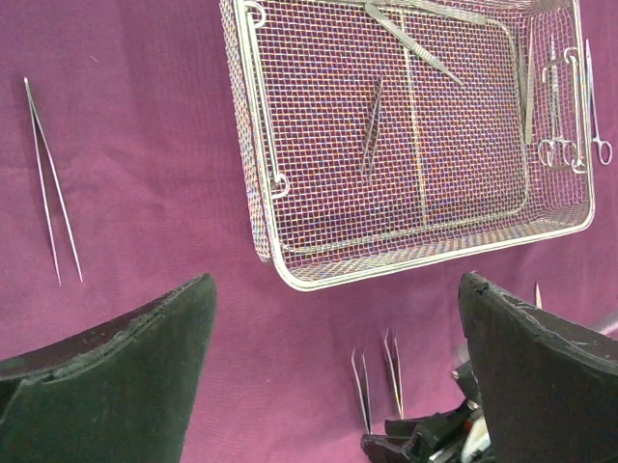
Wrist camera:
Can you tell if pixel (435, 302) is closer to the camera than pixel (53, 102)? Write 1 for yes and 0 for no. 0
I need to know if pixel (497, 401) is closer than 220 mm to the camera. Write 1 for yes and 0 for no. 1
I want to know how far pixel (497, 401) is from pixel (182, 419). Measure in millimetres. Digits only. 88
